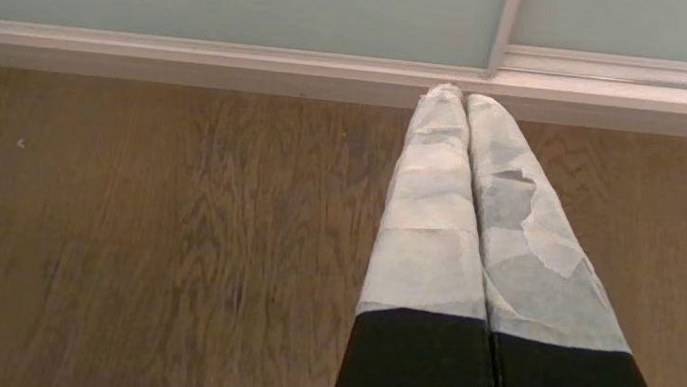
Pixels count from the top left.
* **the spot at pixel column 635, row 293 depth from viewpoint:** 68.2 centimetres
* **the spot at pixel column 8, row 133 depth from viewpoint:** 79.2 centimetres
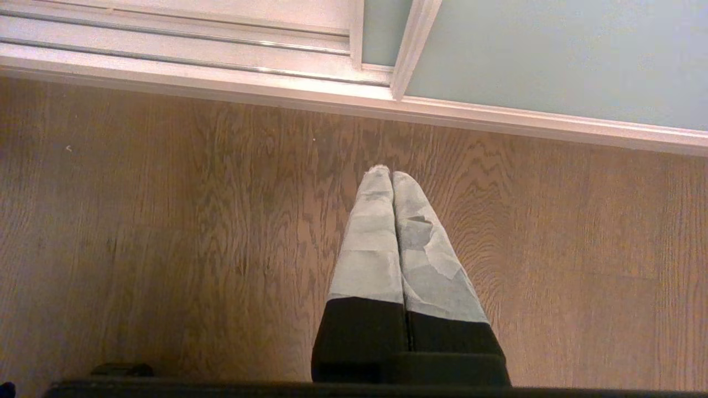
* **the spot at pixel column 572, row 71 depth from viewpoint:** 37.6 centimetres
* **the spot at pixel column 167, row 314 depth from viewpoint:** 56.6 centimetres
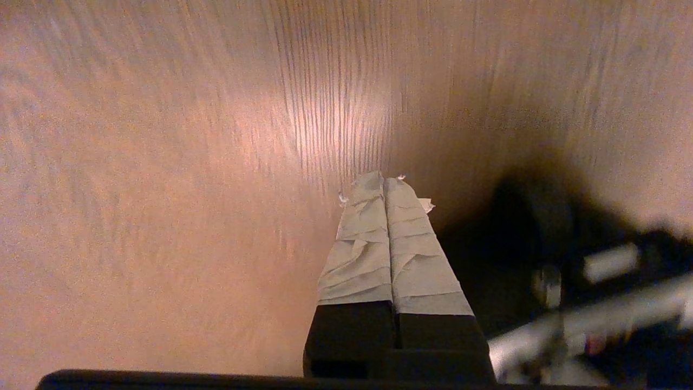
* **the spot at pixel column 119, row 269 depth from viewpoint:** 51.2 centimetres
* **the spot at pixel column 609, row 118 depth from viewpoint:** 57.0 centimetres
